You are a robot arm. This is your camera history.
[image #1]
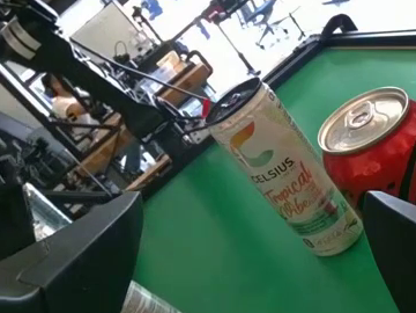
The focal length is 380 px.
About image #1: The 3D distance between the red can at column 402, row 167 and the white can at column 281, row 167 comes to 10.8 centimetres.
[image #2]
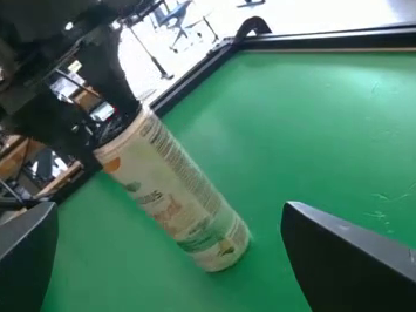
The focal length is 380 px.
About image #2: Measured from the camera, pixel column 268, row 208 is 38.0 centimetres away.
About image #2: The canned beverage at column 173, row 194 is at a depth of 29.5 centimetres.
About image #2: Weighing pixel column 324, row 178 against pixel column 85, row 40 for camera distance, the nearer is pixel column 85, row 40.
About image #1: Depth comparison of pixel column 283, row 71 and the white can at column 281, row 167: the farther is pixel column 283, row 71.
